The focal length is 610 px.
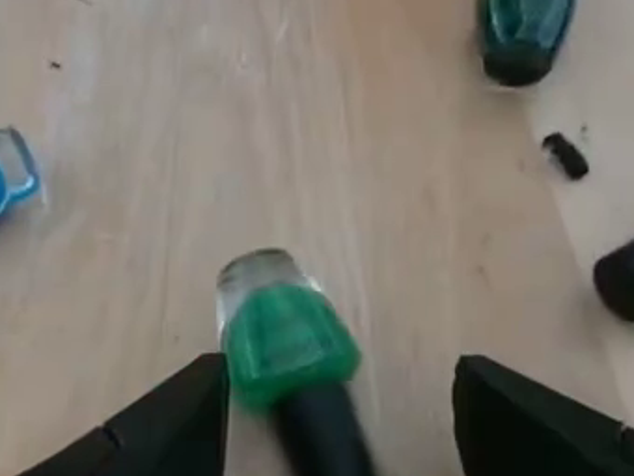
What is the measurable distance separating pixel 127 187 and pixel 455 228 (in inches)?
3.24

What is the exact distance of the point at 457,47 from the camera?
0.179 meters

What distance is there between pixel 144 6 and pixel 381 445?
0.156 m

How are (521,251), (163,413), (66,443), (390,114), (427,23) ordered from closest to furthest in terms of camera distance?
(163,413) < (66,443) < (521,251) < (390,114) < (427,23)

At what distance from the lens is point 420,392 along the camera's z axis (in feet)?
0.398

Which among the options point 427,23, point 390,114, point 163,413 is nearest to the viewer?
point 163,413

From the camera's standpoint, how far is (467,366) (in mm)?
101

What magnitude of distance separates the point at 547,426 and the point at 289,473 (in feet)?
0.178

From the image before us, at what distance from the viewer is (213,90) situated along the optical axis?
17.3 centimetres

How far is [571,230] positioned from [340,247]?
0.053m

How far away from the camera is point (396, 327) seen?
0.425 ft

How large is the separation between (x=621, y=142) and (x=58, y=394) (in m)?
0.146

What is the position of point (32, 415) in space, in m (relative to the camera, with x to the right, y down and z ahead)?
(-0.059, 0.037, 0.120)

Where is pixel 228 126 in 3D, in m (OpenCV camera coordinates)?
(-0.024, -0.030, 0.165)

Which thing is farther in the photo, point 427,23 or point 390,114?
point 427,23

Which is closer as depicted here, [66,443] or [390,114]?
[66,443]

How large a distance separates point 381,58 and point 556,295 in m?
0.084

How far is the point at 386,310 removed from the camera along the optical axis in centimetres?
13.2

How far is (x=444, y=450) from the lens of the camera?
0.115 meters

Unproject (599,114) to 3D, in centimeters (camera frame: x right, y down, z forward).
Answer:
(7.3, -3.2, 16.3)

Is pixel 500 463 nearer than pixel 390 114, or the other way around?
pixel 500 463

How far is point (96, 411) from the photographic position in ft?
0.395

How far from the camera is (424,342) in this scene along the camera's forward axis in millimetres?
127
